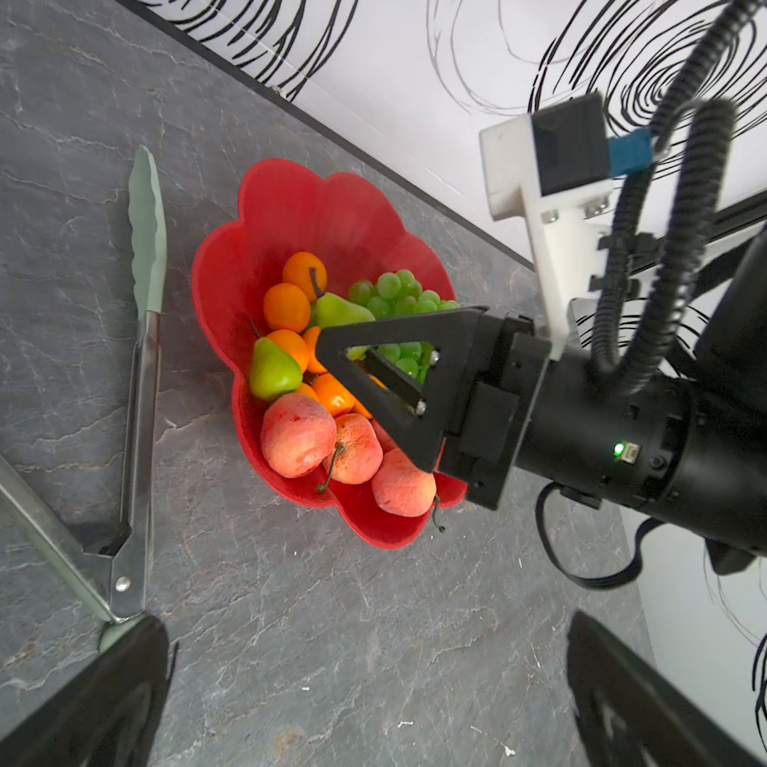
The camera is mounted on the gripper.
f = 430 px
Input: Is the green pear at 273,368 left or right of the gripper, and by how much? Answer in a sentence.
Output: It's 5.2 cm to the left.
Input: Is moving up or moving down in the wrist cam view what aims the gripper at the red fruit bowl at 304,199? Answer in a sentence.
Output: Shift up, then it points at the red fruit bowl at 304,199.
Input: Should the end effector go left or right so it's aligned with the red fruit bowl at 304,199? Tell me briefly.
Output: Left, I think.
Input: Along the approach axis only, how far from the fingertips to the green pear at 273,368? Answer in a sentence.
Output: The green pear at 273,368 is 16.2 cm ahead.
